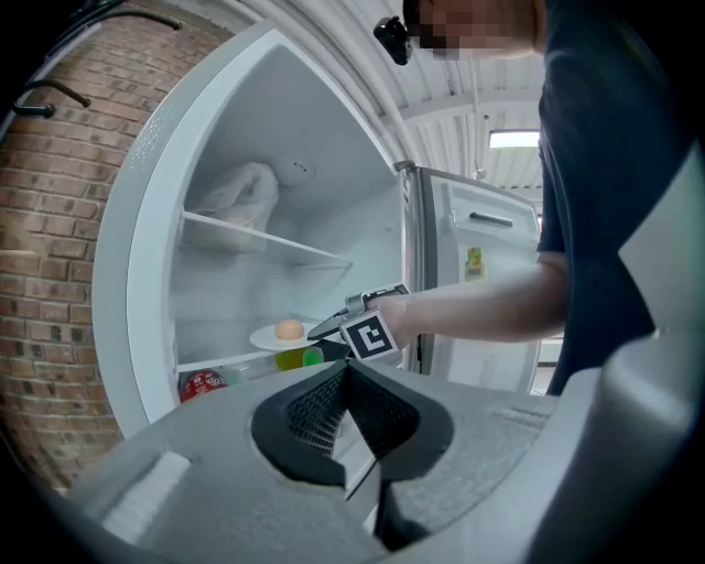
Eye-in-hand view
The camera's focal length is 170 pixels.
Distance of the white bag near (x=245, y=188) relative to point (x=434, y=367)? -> It comes to 59.6 centimetres.
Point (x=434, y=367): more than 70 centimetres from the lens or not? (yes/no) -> No
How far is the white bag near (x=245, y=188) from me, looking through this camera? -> Around 29.6 centimetres.
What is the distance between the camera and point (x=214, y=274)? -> Depth: 39.9 centimetres.
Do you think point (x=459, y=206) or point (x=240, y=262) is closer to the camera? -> That's point (x=459, y=206).
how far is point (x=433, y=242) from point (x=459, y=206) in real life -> I'd say 13.5 centimetres.
